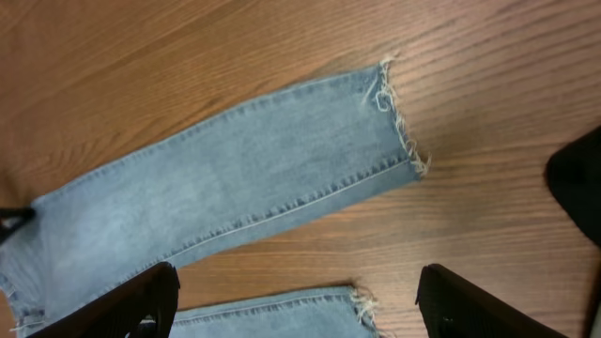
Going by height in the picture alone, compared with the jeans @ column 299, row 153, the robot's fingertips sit lower.
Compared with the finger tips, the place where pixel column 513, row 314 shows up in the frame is lower.
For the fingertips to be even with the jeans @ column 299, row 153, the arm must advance 9.9 inches.
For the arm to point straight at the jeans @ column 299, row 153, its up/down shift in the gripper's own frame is 2.3 inches down.
